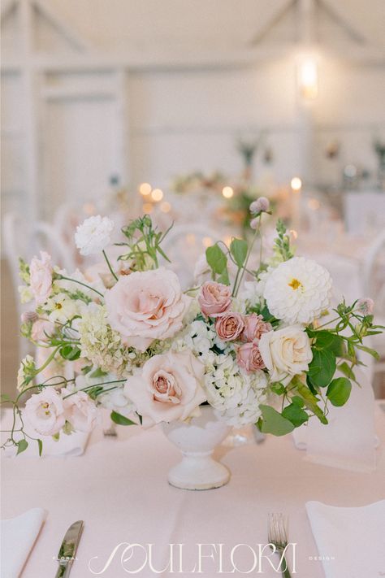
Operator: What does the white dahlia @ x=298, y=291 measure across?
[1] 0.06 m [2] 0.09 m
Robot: 2
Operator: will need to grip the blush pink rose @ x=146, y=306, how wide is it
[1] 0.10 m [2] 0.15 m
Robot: 1
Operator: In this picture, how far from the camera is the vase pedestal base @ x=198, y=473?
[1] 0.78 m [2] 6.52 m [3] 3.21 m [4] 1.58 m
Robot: 4
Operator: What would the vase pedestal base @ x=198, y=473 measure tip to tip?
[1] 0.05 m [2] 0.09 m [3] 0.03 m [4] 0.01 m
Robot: 2
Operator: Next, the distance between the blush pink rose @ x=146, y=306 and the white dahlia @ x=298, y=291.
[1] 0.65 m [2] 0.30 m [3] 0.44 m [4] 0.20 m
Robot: 4
